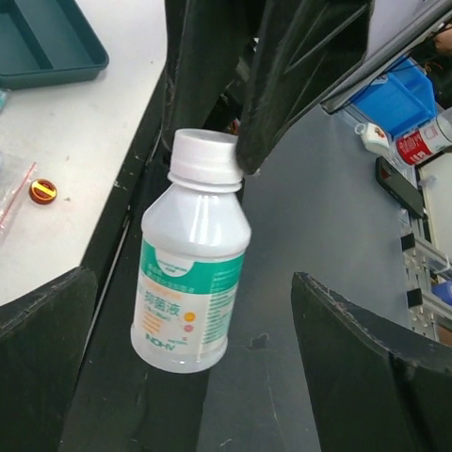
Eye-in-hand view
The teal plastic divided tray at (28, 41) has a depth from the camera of 0.469 m.
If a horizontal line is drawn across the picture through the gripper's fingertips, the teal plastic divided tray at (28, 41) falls above it.
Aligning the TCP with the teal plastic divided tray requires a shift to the left.
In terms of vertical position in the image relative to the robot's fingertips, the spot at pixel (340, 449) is further down.
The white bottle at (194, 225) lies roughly 0.019 m from the fingertips.
